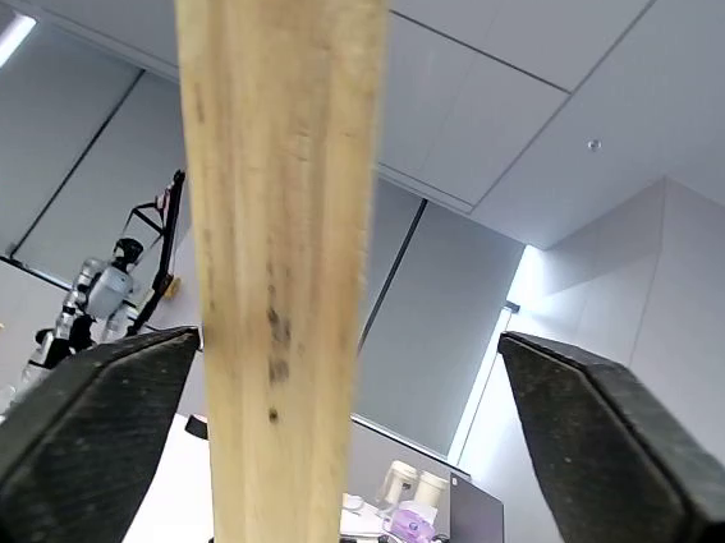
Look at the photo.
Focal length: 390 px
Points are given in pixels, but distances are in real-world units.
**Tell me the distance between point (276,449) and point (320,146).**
about 70 mm

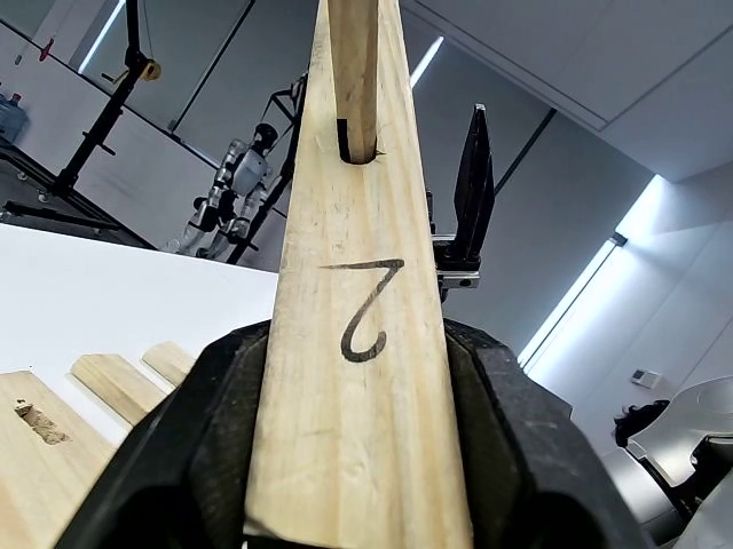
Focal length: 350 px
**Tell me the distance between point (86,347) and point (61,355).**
about 30 mm

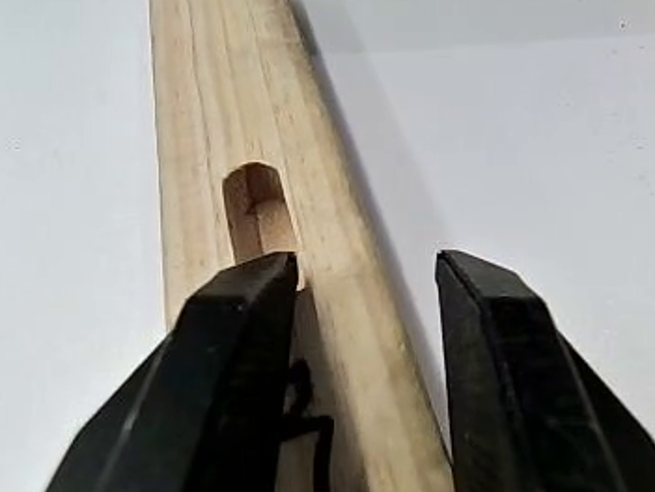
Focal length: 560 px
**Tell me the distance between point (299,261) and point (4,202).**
about 78 mm

